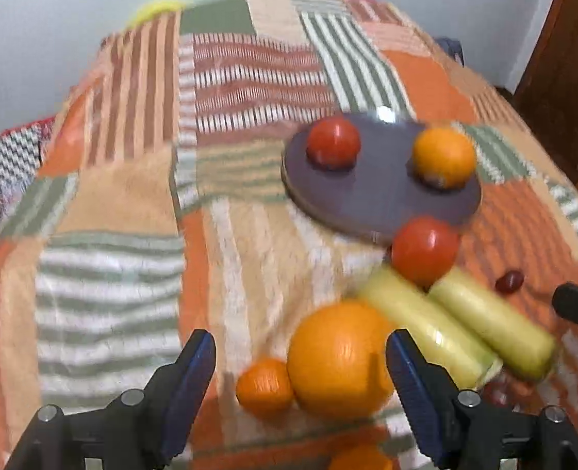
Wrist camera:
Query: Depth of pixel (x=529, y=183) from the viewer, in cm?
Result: Estimated at 29.3 centimeters.
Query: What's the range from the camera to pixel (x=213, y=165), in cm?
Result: Around 30.5 centimeters.
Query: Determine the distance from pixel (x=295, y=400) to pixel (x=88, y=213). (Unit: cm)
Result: The distance is about 23.9 centimeters.
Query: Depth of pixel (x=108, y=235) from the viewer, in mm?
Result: 230 millimeters from the camera.
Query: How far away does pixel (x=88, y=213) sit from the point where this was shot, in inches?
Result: Somewhere near 9.9 inches.
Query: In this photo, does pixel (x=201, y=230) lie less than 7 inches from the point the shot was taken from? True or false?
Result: false
